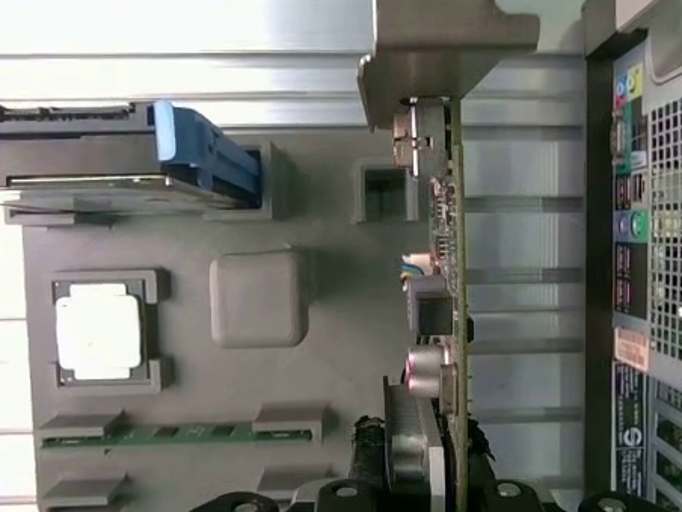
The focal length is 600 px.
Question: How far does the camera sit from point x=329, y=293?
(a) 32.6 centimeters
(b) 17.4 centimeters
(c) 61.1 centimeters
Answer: a

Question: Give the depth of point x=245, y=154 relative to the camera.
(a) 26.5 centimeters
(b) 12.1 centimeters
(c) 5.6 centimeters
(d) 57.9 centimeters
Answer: a

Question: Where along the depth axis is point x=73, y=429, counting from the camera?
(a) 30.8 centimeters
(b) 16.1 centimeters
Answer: a

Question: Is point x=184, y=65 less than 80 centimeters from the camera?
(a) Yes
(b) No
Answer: a

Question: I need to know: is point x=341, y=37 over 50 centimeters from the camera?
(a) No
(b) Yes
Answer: a

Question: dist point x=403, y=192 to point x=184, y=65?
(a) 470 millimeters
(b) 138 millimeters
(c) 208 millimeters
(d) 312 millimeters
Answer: b

